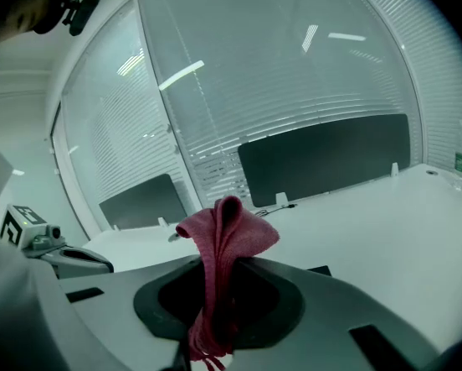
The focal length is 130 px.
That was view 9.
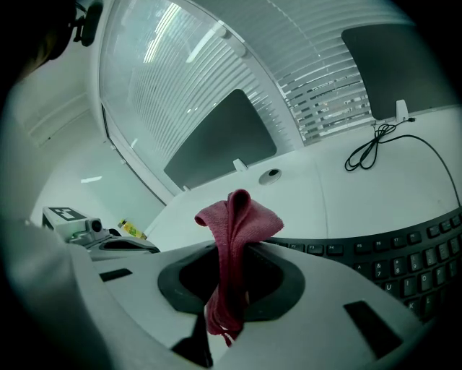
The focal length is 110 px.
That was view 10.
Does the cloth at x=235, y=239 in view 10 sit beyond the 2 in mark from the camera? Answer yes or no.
yes
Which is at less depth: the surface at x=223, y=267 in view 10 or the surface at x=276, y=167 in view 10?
the surface at x=223, y=267 in view 10
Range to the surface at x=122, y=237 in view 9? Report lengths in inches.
about 23.3 in
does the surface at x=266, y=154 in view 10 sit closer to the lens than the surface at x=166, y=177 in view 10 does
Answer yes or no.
yes
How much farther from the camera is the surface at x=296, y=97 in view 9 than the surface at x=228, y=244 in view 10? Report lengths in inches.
11.1 in
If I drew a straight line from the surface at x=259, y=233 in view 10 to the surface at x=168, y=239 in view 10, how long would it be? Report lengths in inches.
about 17.2 in
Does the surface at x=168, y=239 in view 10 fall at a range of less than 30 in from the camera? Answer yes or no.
yes
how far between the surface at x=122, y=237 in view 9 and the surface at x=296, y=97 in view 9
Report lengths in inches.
about 44.2 in
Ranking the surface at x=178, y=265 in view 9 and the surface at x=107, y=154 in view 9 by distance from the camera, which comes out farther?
the surface at x=107, y=154 in view 9
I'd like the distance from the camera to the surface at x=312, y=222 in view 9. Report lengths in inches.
about 12.8 in
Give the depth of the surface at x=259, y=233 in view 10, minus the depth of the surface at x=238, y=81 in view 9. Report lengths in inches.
-11.7 in
